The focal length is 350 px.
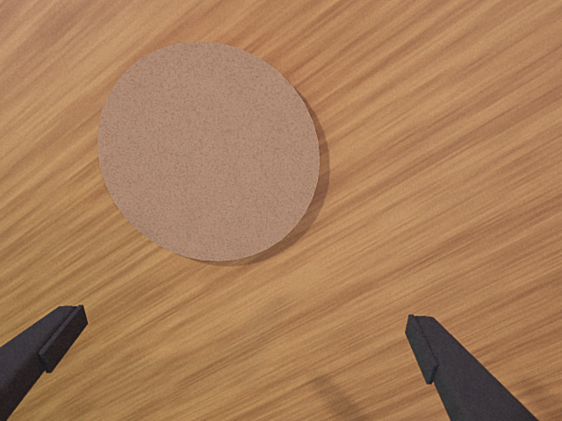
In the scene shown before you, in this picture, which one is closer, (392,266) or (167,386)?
(392,266)

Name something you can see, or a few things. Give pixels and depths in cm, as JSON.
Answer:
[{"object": "coaster", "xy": [208, 151], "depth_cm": 13.9}]

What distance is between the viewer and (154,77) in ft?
0.425

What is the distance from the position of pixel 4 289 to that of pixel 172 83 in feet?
0.441

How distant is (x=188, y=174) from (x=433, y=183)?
102 mm

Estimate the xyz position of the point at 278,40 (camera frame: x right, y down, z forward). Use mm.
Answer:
(-1, -62, 128)

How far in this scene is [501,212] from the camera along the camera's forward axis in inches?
5.90

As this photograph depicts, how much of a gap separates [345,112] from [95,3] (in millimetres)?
99

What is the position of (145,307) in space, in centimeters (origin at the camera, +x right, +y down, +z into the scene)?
(-6.7, 4.8, 17.2)

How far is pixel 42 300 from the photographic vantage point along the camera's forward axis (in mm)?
172

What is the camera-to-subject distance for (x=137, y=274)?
165 millimetres

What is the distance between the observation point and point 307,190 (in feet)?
0.473

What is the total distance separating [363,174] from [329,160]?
0.016 m

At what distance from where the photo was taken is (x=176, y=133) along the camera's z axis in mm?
137

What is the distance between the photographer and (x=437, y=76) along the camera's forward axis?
131mm

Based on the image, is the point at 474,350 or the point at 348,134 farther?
the point at 474,350

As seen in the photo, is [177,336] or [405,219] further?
[177,336]

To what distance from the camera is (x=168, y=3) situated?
12.4cm
